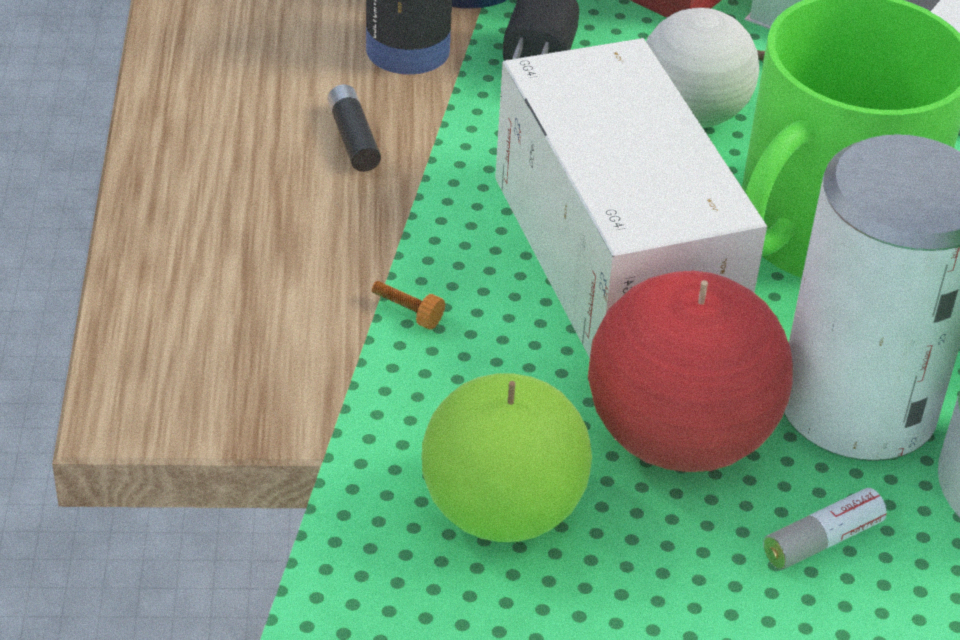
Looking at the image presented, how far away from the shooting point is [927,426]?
80.6 centimetres

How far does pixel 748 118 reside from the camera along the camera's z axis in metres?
0.975

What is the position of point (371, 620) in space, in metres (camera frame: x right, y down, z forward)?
(-0.040, 0.111, 0.742)

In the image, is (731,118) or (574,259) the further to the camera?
(731,118)

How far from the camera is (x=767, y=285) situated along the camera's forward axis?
887 millimetres

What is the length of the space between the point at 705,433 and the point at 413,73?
12.05 inches

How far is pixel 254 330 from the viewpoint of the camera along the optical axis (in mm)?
852

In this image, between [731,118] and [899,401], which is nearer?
[899,401]

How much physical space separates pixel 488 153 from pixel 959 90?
0.739ft

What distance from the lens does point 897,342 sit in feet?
2.498

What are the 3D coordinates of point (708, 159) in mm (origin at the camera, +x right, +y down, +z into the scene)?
(96, -67, 841)

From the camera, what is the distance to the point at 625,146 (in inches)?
33.25

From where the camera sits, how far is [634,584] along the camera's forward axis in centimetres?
76.0

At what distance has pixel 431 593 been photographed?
0.753 metres

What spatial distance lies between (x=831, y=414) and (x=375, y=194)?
24.5 cm

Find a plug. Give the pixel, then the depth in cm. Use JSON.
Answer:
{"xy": [540, 28], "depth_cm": 97.0}

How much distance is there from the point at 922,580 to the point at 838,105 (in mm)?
198

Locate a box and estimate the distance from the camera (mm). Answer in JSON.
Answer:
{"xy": [616, 179], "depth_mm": 828}
